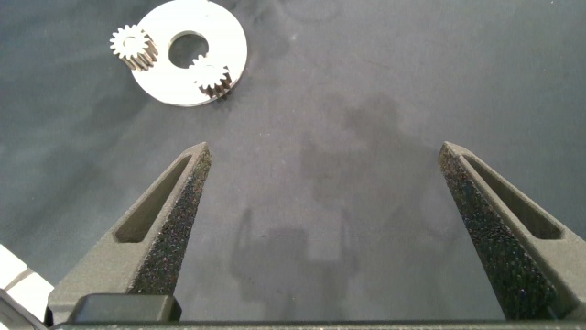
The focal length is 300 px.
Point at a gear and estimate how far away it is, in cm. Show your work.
Pixel: (133, 45)
Edges: (122, 60), (147, 35)
Size in the image = sqrt((147 - 122)^2 + (60 - 35)^2) = 35 px
Physical size ≈ 4.0 cm
Distance = focal length * physical size / size in the image = 300 * 4.0 / 35 = 34.3 cm
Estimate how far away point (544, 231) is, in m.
0.082
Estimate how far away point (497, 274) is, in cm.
8.7
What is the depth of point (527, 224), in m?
0.087
